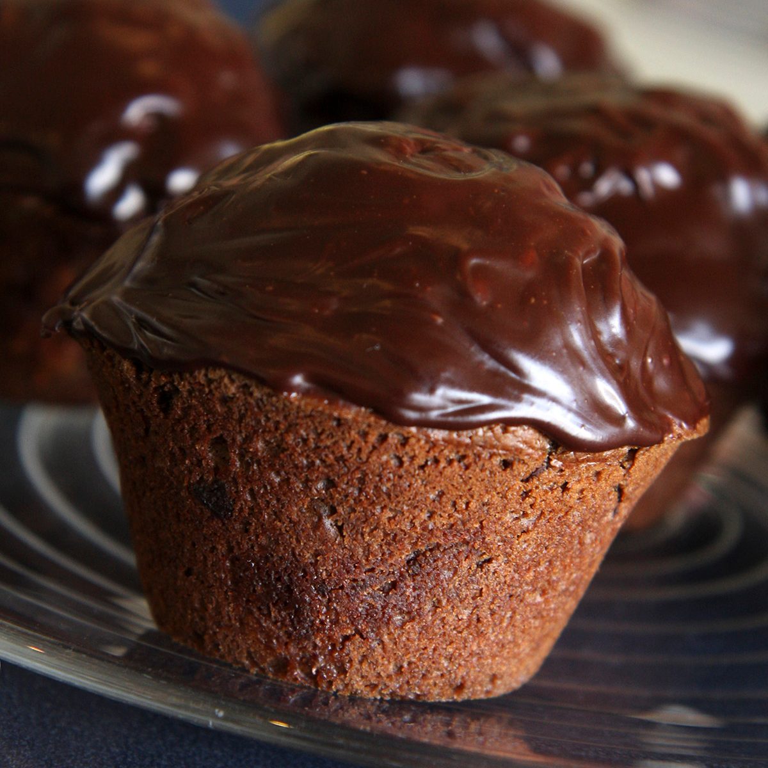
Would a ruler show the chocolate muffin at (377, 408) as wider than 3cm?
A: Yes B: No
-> A
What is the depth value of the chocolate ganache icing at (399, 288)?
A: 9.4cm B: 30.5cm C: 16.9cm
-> C
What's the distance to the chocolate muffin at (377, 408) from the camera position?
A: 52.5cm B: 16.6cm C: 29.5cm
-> B
